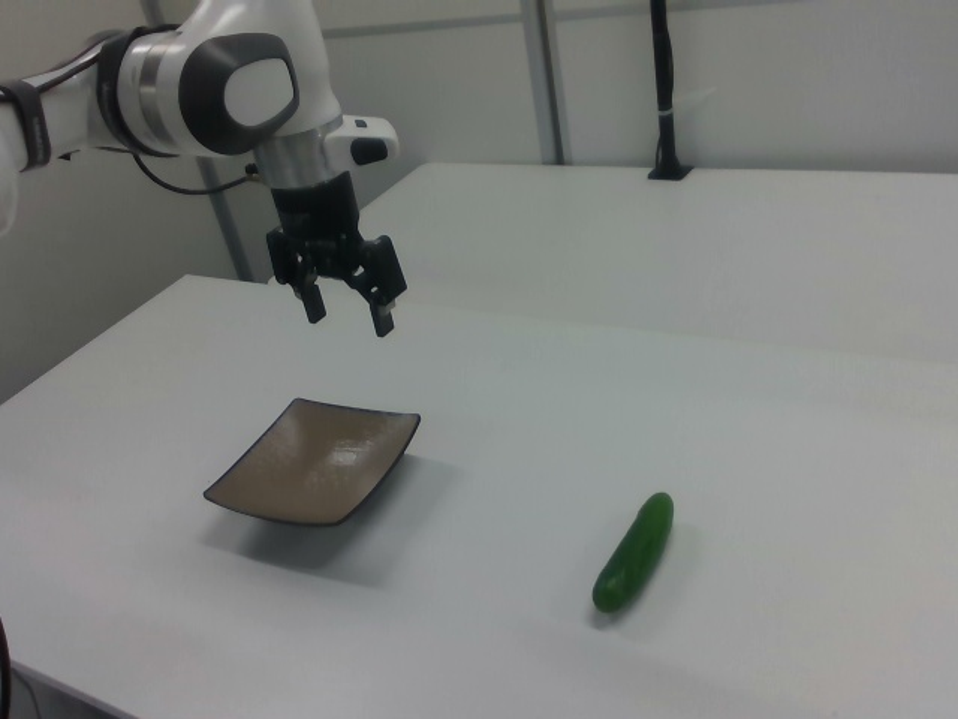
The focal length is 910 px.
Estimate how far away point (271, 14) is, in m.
0.73
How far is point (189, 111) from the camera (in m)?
0.69
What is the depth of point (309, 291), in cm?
93.8
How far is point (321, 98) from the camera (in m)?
0.79
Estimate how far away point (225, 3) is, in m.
0.71
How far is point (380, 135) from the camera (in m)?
0.81
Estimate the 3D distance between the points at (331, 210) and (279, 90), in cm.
13.4
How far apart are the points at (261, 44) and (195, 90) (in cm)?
7.2
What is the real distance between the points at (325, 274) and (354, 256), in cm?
4.9
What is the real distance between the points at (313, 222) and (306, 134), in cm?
8.4
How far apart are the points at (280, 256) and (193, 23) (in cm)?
26.1
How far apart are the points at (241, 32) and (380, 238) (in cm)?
22.1
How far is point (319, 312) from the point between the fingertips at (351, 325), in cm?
4.4
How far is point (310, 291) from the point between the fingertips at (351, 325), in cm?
5.6
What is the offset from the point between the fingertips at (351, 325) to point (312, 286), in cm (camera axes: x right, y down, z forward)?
-4.1, -4.1, 0.6
